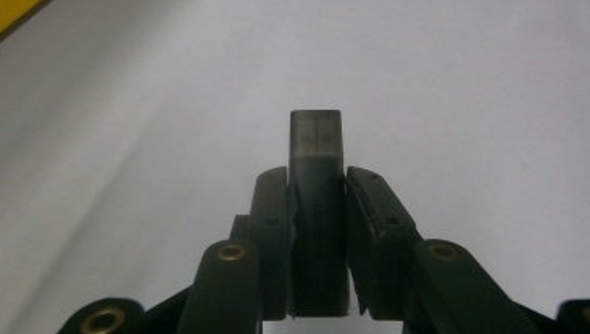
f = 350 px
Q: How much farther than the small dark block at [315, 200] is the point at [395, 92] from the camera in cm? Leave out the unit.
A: 11.2
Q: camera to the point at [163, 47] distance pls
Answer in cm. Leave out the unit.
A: 20.3
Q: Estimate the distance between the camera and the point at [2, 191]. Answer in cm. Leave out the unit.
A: 15.1
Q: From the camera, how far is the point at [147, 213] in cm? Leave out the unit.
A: 15.5
